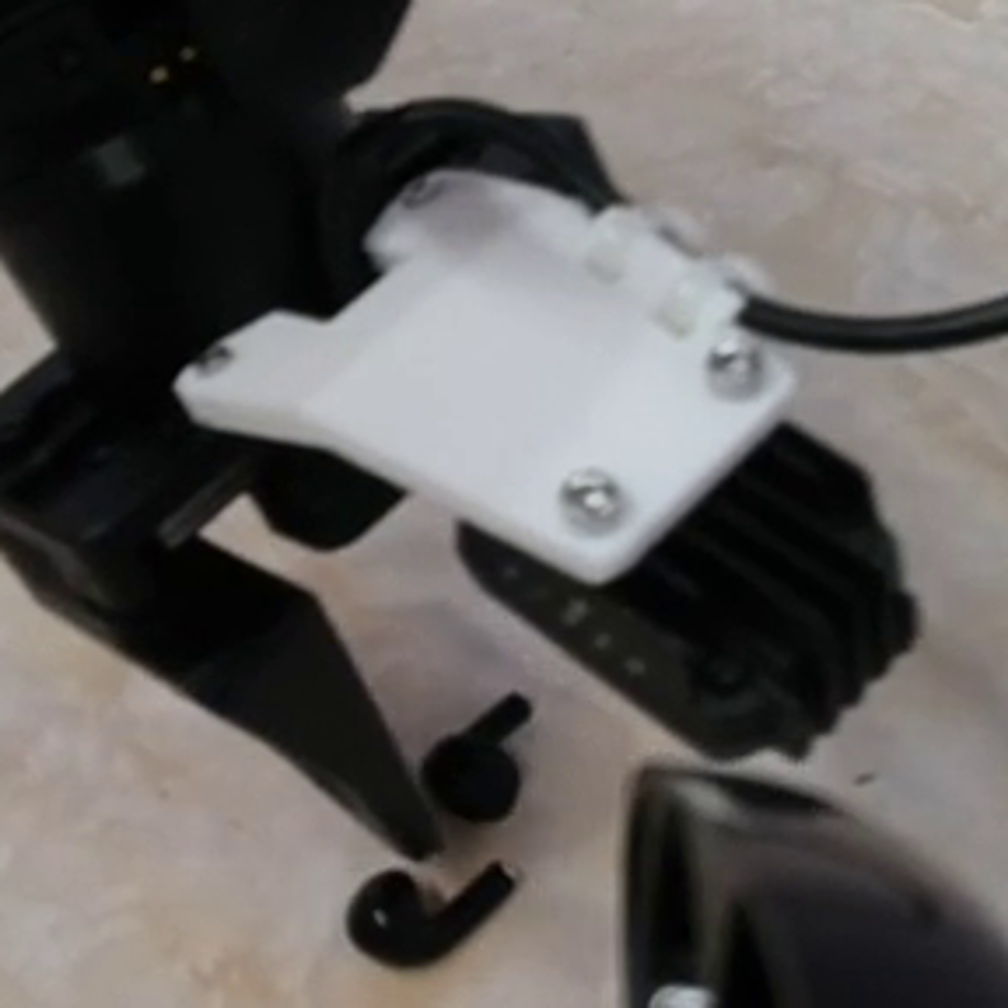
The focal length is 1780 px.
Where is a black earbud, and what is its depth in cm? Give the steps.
Location: (400, 925)
Edge pixels: (347, 924), (490, 914)
Apparent span = sqrt((490 - 347)^2 + (924 - 914)^2) = 143 px
Real span: about 2.5 cm
Distance from the camera = focal length * real span / apparent span = 1780 * 2.5 / 143 = 31.1 cm
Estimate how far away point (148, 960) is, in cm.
31.5
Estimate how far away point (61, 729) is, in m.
0.36
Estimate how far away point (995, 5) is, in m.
0.52
